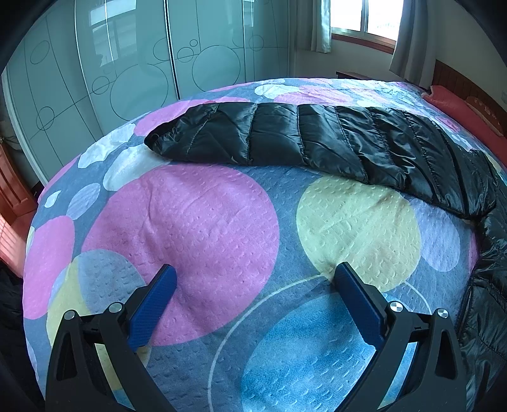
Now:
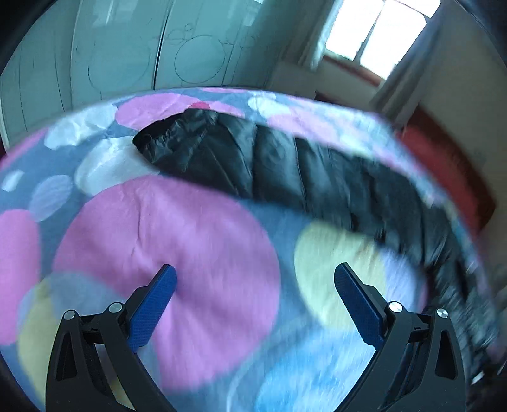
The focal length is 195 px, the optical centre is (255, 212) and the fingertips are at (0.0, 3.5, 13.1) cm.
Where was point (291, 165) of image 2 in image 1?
[290, 128]
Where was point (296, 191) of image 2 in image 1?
[294, 150]
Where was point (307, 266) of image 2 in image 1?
[313, 220]
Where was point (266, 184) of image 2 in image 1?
[263, 150]
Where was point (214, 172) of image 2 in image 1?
[214, 150]
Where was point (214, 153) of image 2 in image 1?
[213, 135]
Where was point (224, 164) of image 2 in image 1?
[222, 141]
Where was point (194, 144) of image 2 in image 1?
[196, 132]
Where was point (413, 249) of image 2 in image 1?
[450, 199]
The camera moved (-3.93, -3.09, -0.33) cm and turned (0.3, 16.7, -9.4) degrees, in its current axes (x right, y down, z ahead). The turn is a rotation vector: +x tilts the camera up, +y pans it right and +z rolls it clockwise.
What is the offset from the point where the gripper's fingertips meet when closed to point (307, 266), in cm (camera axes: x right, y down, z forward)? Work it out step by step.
In image 1: (313, 220)
Lens distortion: small
Without the rotation = (313, 220) rotated by (-0.3, -16.7, 9.4) degrees = (253, 225)
Disparity in x = 253 - 307 = -54 px
Pixels from centre = 253 - 255 = -2 px
Depth = (focal length * move right - pixels from centre * move ahead) / disparity = (195 * (-3.93) - (-2) * (-0.33)) / (-54) = (-766.35 - 0.66) / (-54) = -767.01 / (-54) = 14.2 cm
Right of the camera ≈ 4.0 cm
Down from the camera ≈ 4.1 cm
From the fingertips = (right, down, depth) - fingertips = (4.0, 4.1, 14.2) - (0.0, 3.5, 13.1) = (4.0, 0.6, 1.1) cm
Between the fingers? maybe
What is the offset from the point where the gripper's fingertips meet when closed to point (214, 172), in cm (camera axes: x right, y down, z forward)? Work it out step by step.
In image 1: (214, 150)
Lens distortion: small
Without the rotation = (214, 150) rotated by (-0.3, -16.7, 9.4) degrees = (162, 133)
Disparity in x = 162 - 214 = -52 px
Pixels from centre = 162 - 255 = -93 px
Depth = (focal length * move right - pixels from centre * move ahead) / disparity = (195 * (-3.93) - (-93) * (-0.33)) / (-52) = (-766.35 - 30.69) / (-52) = -797.04 / (-52) = 15.3 cm
Right of the camera = (x - centre x) * depth / focal length = (214 - 255) * 15.3 / 195 = -3.2 cm
Down from the camera = (y - centre y) * depth / focal length = (172 - 212) * 15.3 / 195 = -3.1 cm
From the fingertips = (right, down, depth) - fingertips = (-3.2, -3.1, 15.3) - (0.0, 3.5, 13.1) = (-3.2, -6.6, 2.2) cm
Between the fingers? no
